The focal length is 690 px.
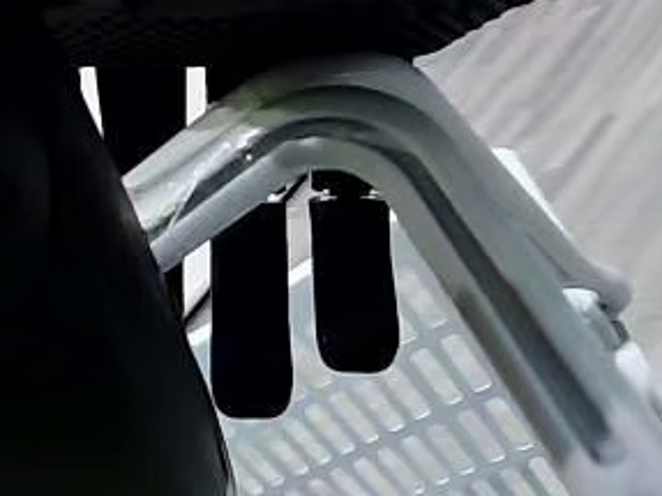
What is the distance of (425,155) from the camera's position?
0.09 meters

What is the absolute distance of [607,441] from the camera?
0.09 m

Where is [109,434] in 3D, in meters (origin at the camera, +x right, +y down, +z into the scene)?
(-0.021, 0.018, 0.064)

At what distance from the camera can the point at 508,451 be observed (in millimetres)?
386

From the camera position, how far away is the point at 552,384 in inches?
3.66

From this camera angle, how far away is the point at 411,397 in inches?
14.66

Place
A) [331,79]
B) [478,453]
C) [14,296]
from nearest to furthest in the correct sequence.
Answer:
[14,296]
[331,79]
[478,453]

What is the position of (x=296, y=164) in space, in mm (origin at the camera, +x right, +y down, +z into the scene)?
(-4, -10, 84)

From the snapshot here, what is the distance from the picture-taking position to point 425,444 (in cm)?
38.2

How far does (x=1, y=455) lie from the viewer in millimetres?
60

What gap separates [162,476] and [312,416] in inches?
11.16

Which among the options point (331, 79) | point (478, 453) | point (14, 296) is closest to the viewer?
point (14, 296)

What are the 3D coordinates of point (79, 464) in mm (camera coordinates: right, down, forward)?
(-24, 21, 64)

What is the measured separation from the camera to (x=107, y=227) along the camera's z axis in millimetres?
61

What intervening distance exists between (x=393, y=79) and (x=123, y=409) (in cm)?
4.7

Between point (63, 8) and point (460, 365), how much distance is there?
0.34 meters

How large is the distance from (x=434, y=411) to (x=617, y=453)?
0.29 m

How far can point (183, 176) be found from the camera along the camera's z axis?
0.276ft

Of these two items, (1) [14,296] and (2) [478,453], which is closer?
(1) [14,296]

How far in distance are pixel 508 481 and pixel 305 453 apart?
0.363 feet
